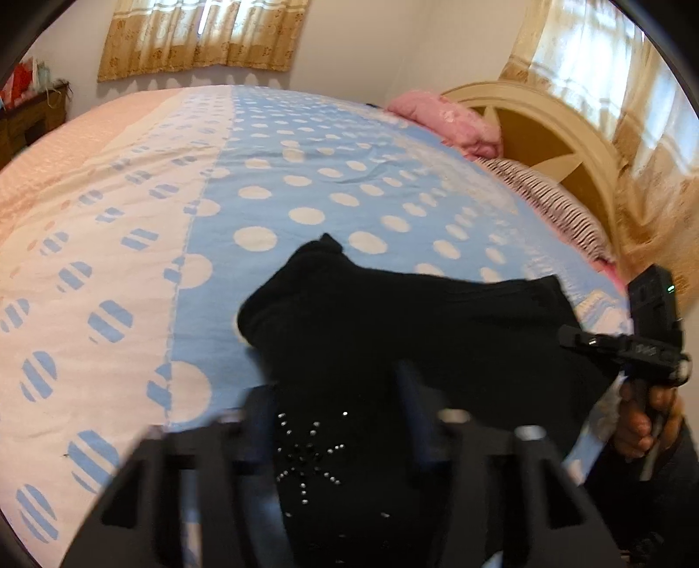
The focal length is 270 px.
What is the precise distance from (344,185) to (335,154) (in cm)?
11.2

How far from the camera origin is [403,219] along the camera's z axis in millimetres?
266

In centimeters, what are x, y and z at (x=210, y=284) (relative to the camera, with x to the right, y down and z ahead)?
(-7.6, -0.8, 14.3)

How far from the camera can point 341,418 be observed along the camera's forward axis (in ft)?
0.337

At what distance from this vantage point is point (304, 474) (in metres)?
0.086

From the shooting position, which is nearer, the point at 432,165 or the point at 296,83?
the point at 432,165

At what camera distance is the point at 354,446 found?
96 millimetres

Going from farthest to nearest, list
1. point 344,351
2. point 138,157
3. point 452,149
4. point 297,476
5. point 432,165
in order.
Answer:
point 452,149
point 432,165
point 138,157
point 344,351
point 297,476

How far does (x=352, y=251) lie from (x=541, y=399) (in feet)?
0.591

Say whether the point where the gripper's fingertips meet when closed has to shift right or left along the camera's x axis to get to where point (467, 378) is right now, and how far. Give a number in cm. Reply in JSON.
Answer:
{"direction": "right", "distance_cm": 7.2}

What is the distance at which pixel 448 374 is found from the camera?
0.133 meters

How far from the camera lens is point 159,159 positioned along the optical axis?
22.7 centimetres

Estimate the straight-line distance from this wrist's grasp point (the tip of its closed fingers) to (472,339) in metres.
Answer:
0.083

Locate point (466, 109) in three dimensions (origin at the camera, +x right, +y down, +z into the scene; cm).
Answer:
(62.9, -95.2, 98.4)

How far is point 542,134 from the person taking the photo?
834mm

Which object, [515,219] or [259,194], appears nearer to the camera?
[259,194]

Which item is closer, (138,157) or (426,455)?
(426,455)

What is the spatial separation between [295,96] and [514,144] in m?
1.097

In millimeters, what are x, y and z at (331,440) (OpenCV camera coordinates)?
(-4, 56, 96)

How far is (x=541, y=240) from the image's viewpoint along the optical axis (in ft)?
1.362

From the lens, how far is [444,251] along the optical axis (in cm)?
24.8

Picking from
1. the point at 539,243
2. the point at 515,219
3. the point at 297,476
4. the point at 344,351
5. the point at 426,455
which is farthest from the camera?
the point at 515,219

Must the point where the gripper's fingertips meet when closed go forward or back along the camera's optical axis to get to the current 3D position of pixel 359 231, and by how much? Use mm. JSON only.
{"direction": "forward", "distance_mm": 94}

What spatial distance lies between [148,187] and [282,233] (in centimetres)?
14.9

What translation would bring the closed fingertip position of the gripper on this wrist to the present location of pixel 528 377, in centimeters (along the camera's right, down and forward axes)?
(13.1, 2.0, 1.7)

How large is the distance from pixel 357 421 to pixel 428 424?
0.039 m

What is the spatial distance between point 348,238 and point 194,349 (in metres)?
0.145
